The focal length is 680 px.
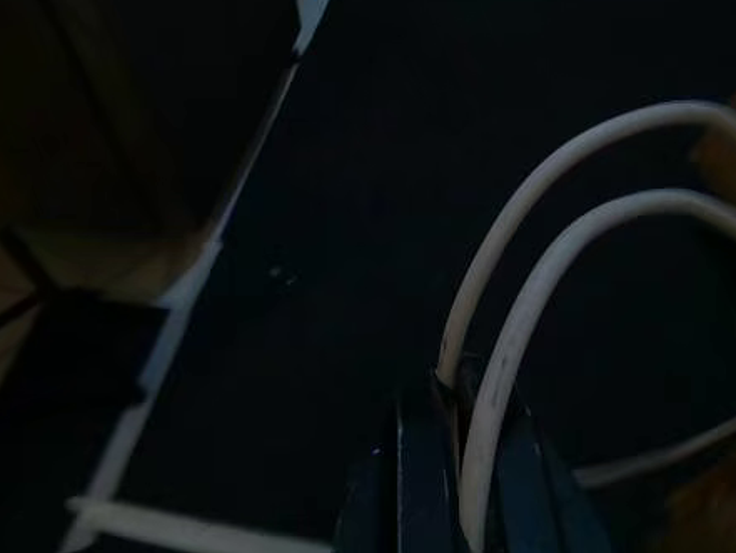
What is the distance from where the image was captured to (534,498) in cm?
7.6

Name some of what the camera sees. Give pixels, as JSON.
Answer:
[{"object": "looped white cable", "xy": [576, 236]}]

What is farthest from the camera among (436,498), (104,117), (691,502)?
(104,117)

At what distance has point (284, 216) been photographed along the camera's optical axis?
101.6 cm

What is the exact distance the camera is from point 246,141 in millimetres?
1078

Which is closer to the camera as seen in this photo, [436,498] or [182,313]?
[436,498]

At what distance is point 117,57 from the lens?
2.507 feet

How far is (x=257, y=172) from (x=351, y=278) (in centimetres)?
26.2

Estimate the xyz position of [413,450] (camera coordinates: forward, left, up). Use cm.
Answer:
(8.3, -0.6, -2.1)

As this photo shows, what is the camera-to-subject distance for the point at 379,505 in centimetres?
7.8

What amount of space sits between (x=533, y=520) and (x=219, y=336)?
2.802 ft

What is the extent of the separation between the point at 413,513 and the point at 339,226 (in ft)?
3.031

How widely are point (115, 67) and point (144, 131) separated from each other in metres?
0.082

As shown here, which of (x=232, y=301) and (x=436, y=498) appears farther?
(x=232, y=301)

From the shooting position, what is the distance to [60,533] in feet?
2.523

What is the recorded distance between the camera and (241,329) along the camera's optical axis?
2.962 ft

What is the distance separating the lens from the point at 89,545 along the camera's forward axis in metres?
0.756

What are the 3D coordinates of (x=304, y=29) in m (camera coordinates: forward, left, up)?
(1.285, 0.118, 0.463)
